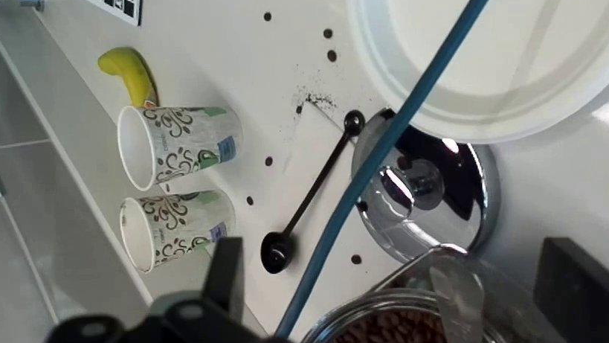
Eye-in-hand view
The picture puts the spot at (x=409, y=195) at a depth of 39.9 centimetres.
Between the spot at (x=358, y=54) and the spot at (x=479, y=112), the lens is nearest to the spot at (x=479, y=112).
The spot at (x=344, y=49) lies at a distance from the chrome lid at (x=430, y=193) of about 14.4 centimetres.
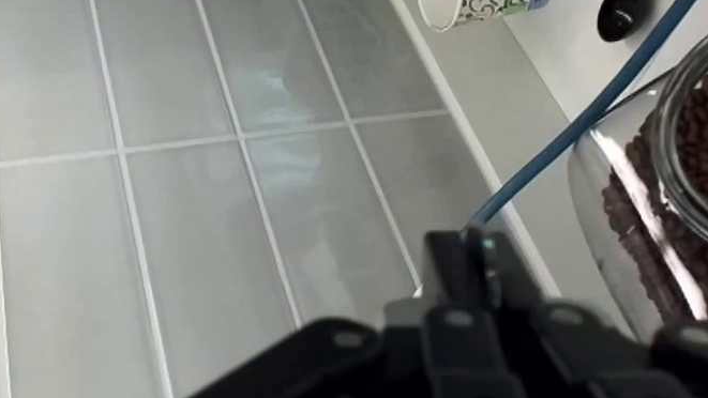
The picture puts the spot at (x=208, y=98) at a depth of 71.1 centimetres.
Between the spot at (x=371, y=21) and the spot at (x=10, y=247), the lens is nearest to the spot at (x=10, y=247).
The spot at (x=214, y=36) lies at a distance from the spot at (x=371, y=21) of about 16.5 centimetres.
